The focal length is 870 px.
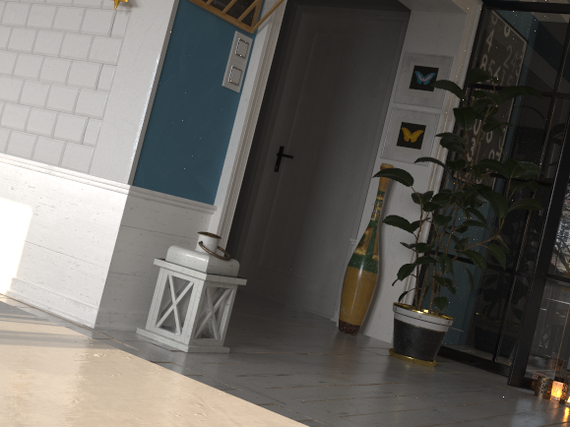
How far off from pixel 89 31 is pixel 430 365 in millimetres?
2654

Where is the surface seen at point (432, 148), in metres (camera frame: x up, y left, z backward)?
(0.43, -0.97, -5.73)

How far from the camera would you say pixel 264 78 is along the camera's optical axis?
13.4 ft

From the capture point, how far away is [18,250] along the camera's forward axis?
3.87 metres

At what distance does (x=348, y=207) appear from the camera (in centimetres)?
646

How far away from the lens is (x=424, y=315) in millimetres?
4918

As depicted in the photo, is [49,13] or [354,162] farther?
[354,162]

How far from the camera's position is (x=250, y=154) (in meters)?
6.86

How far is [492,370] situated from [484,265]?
873mm

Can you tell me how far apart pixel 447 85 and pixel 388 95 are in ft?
3.82

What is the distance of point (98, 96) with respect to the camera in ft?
12.1

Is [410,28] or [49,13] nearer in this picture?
[49,13]

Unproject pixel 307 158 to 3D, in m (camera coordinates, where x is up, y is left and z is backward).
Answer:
(0.42, -0.17, -6.71)

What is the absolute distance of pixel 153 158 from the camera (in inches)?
143

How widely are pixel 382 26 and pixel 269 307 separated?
7.44 feet

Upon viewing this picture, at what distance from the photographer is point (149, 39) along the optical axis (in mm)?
3580

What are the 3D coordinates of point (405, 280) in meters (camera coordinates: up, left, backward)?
(-0.44, -0.78, -5.72)

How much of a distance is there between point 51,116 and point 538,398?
2.94m

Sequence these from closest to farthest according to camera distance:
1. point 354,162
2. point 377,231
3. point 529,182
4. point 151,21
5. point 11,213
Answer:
point 151,21 < point 11,213 < point 529,182 < point 377,231 < point 354,162

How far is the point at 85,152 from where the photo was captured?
3.69m

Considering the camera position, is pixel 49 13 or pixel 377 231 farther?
pixel 377 231

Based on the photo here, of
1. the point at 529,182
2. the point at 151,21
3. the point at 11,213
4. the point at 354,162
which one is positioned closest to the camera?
the point at 151,21

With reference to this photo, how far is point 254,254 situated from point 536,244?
2286 mm
